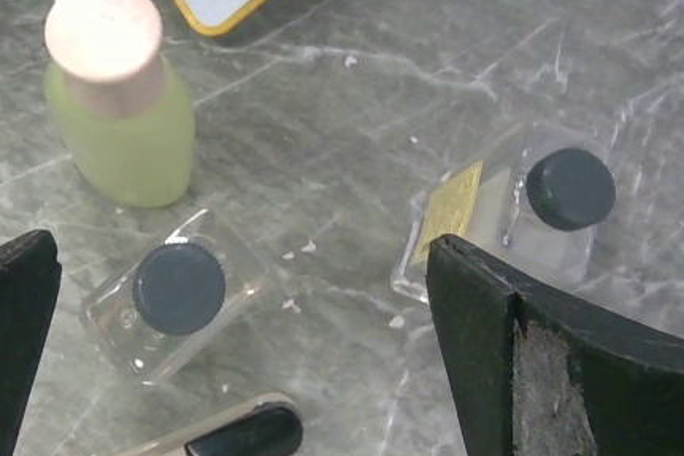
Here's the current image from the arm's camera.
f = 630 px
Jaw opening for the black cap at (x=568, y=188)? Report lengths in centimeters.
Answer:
3.7cm
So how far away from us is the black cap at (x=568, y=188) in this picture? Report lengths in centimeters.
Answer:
27.2cm
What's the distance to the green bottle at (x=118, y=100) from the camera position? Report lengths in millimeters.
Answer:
273mm
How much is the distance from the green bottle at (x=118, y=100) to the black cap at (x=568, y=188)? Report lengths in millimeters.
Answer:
201mm
